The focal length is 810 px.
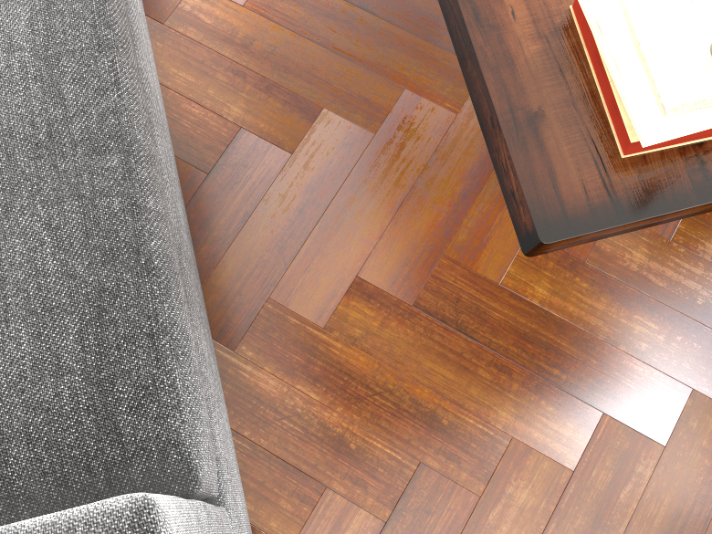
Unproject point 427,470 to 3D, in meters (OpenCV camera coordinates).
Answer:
(0.14, 0.40, 1.57)

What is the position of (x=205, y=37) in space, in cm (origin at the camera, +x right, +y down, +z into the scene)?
(-35, -53, 192)

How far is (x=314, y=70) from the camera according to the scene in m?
1.88

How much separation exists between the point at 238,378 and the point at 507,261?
24.1 inches

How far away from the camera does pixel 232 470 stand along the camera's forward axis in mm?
1484

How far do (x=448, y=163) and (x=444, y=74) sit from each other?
226 mm

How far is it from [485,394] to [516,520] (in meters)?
0.25

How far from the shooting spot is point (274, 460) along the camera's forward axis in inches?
62.5

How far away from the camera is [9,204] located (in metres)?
1.36

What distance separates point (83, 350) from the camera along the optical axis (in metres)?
1.28

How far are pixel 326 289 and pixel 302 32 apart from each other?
63 centimetres

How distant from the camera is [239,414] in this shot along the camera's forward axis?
1.62 metres

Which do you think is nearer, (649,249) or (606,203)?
(606,203)

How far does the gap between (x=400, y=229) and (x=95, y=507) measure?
3.14ft

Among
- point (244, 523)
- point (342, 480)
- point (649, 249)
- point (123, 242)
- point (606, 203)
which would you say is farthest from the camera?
point (649, 249)

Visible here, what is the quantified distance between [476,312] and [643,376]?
36 centimetres

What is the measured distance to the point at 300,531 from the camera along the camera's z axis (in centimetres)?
154

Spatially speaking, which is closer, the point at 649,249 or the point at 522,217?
the point at 522,217

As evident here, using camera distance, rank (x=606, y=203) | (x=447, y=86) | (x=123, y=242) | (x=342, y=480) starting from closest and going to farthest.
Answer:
1. (x=606, y=203)
2. (x=123, y=242)
3. (x=342, y=480)
4. (x=447, y=86)

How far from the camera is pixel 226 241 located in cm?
175

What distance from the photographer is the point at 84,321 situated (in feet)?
4.25

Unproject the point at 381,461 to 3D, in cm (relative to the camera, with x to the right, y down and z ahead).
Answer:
(5, 38, 158)

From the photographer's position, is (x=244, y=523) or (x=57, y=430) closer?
(x=57, y=430)
